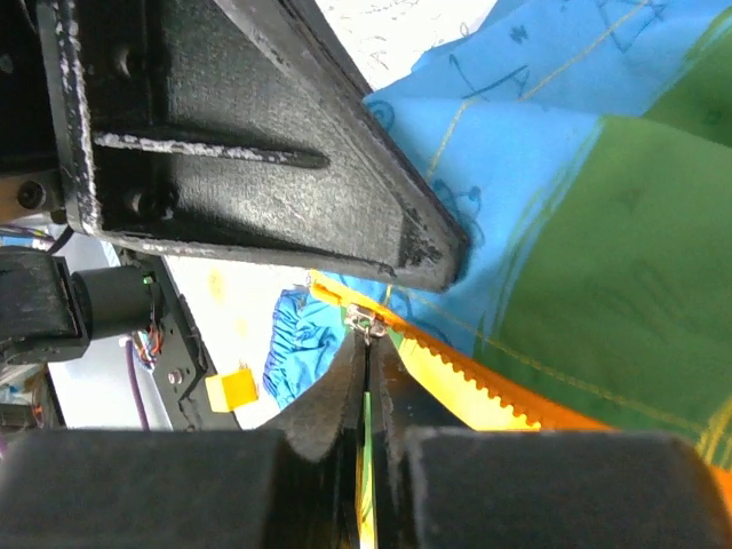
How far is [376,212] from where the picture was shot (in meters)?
0.104

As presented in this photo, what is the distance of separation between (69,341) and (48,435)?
0.414 m

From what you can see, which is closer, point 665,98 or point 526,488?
point 526,488

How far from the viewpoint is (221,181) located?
114 millimetres

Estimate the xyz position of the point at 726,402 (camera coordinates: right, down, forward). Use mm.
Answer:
(67, 24, 90)

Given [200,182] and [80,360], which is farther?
[80,360]

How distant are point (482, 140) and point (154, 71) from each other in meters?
0.073

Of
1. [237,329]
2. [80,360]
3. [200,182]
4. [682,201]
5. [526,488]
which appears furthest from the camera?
[80,360]

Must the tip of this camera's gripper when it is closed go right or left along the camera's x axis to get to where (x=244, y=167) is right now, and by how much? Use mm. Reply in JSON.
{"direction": "left", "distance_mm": 28}

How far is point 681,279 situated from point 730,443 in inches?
1.26

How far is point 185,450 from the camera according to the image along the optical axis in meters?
0.034

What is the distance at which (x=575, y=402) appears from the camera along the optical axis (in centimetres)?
9.9

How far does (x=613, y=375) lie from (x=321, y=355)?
212 millimetres

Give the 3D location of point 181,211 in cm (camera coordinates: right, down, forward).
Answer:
(-4.5, -1.5, 12.1)

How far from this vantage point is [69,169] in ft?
0.352

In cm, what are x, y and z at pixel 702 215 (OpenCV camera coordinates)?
(6.3, -1.1, 9.1)

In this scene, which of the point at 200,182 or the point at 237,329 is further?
the point at 237,329

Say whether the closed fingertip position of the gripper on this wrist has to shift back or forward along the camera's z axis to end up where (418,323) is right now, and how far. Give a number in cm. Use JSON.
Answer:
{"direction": "back", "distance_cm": 3.5}

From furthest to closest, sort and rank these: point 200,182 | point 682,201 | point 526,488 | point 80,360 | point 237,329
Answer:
1. point 80,360
2. point 237,329
3. point 200,182
4. point 682,201
5. point 526,488

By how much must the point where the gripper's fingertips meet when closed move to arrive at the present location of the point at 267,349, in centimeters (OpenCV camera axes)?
(-7.1, 3.3, 20.1)

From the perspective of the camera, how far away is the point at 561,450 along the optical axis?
0.109 ft

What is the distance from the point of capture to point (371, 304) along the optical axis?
122 mm

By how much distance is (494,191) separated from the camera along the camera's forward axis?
0.329 ft

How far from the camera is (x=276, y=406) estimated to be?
0.350 m

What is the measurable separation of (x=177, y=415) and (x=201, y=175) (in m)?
0.410

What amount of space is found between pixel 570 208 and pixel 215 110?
77mm

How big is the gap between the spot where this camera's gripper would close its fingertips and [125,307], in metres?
0.350
